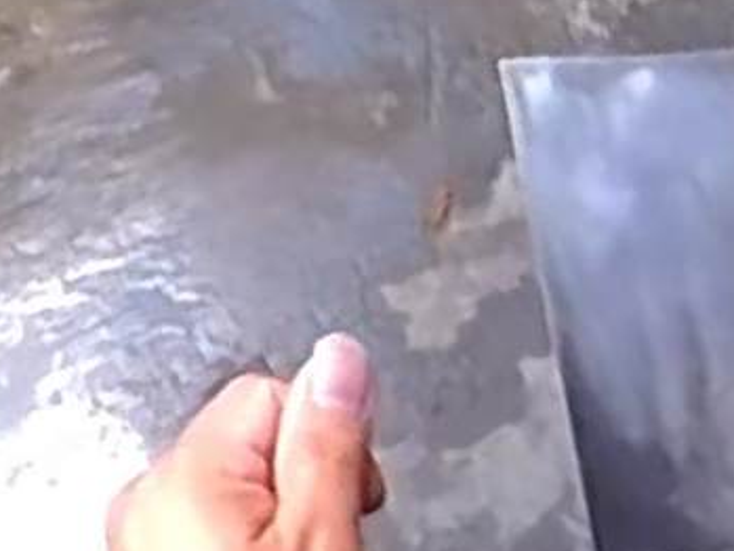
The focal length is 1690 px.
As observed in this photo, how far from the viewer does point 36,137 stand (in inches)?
58.85

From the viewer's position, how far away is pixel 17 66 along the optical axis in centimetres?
150.7

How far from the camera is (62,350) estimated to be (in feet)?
4.687

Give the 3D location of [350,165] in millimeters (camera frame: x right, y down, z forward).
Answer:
(-15, -98, 1501)

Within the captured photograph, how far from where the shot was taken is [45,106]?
4.932 feet

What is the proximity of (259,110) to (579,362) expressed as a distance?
1.082 m

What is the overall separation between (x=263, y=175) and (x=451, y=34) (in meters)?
0.218

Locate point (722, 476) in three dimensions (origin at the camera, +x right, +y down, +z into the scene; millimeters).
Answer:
(93, 53, 458)

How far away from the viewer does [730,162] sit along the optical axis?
0.451 metres

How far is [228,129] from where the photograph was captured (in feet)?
4.973

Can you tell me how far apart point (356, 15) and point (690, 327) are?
111.6cm

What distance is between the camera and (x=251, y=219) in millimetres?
1482

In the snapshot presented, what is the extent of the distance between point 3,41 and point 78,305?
0.267 meters

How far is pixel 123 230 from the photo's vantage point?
1470mm

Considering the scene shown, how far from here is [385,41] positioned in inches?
60.56

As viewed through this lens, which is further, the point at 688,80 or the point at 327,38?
the point at 327,38

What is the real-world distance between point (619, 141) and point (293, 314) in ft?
3.301

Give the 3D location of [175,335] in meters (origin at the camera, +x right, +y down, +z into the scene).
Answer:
(-0.164, 0.051, 1.437)

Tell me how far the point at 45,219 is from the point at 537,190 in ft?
3.494
